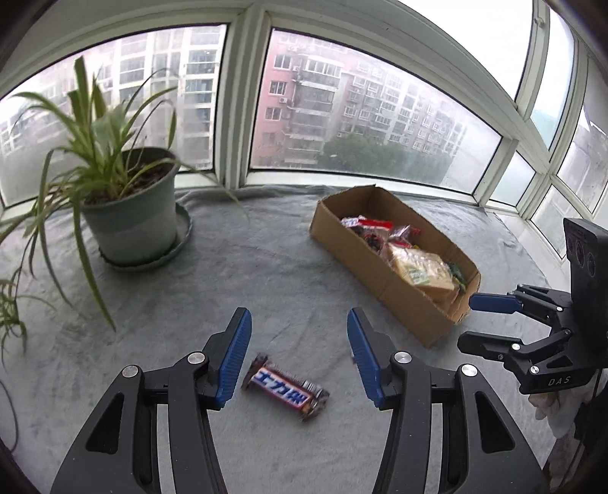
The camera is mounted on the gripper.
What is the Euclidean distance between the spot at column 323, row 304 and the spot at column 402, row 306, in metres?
0.100 metres.
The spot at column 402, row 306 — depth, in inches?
10.5 inches.
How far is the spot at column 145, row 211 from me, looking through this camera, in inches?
8.1 inches.
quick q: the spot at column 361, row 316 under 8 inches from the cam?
Yes.
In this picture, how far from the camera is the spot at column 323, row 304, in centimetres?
28.0 centimetres.
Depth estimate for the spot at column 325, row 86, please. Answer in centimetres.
34.8 centimetres.
